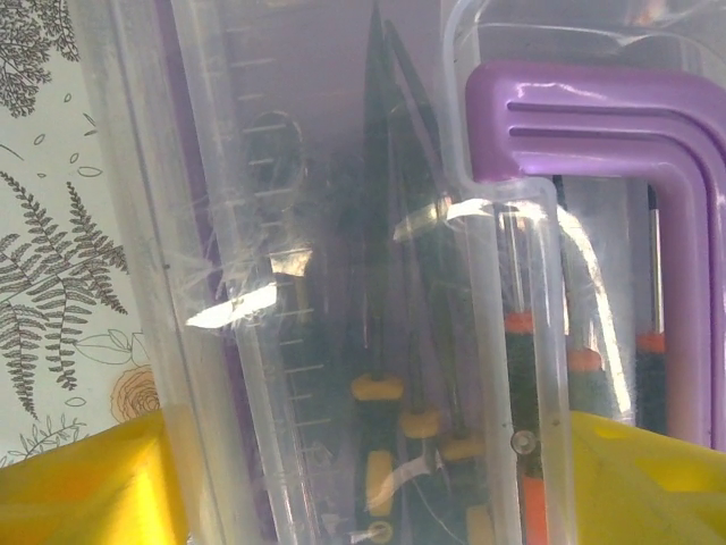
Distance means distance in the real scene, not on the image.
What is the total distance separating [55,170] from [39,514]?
0.17 metres

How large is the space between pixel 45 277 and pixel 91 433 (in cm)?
7.6

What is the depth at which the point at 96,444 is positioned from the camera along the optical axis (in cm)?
7.7

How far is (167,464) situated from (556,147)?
0.275ft

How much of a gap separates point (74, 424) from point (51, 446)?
0.053 ft

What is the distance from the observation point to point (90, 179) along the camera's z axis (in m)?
0.19

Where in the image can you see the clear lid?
(284, 227)

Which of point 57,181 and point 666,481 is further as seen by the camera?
point 57,181

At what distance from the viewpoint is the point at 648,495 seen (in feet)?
0.20

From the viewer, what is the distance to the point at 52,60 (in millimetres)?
181

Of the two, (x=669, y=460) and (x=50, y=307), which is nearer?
(x=669, y=460)

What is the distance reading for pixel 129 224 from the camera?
19.1cm

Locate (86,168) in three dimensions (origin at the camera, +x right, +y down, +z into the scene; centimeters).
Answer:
(-12.1, -4.5, 18.9)

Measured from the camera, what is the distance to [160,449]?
0.255ft

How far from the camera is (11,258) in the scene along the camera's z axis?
193mm

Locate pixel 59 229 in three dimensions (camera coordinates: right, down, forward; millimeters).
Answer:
(-135, -19, 192)

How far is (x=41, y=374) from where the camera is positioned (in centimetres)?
20.2

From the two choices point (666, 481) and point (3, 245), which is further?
point (3, 245)
